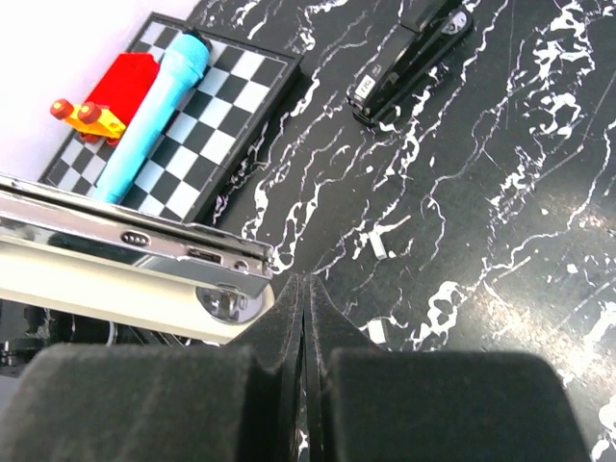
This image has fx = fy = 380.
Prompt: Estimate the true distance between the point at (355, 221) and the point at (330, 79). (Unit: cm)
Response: 17.9 centimetres

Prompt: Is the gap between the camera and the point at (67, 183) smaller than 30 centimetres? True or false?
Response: false

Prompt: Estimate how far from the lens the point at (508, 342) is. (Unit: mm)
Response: 283 millimetres

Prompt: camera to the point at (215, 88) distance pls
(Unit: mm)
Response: 469 millimetres

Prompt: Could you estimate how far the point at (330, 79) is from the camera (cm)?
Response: 42.9 centimetres

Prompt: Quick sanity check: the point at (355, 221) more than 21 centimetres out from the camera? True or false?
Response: true

